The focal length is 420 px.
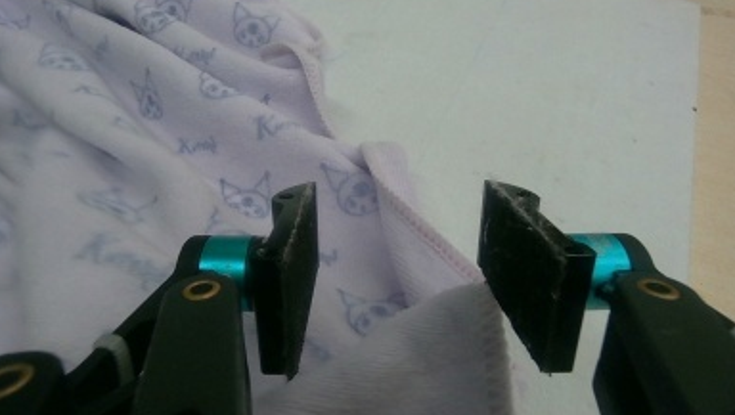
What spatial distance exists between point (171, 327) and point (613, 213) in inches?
7.51

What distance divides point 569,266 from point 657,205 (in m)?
0.155

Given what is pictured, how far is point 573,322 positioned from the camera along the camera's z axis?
0.247 ft

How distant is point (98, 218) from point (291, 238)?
14.5 cm

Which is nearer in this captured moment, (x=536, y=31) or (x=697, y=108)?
(x=697, y=108)

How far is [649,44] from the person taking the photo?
10.39 inches

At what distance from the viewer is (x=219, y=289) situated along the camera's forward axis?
6.7cm

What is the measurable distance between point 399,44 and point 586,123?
0.385 ft

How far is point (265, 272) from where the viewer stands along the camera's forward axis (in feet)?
0.242

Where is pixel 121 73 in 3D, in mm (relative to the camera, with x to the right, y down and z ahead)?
(-133, -73, 220)

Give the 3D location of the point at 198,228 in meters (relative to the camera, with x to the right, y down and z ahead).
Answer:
(-0.071, 0.009, 0.172)

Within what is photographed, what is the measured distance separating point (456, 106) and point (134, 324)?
7.73 inches

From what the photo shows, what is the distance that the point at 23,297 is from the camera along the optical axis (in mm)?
162

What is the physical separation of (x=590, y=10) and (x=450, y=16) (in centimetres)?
9.9

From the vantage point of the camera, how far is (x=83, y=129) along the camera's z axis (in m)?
0.199

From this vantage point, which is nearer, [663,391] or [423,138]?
[663,391]

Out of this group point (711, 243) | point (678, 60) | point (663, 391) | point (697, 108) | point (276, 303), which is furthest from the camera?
point (678, 60)

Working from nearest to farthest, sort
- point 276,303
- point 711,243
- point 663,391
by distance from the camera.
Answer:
point 663,391 → point 276,303 → point 711,243

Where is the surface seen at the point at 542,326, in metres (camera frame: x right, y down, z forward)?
(0.033, 0.022, 0.079)

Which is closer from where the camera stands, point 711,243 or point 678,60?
point 711,243

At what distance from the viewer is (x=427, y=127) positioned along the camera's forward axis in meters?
0.217

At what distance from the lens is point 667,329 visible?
0.193 feet

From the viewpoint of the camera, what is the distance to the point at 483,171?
0.201 metres
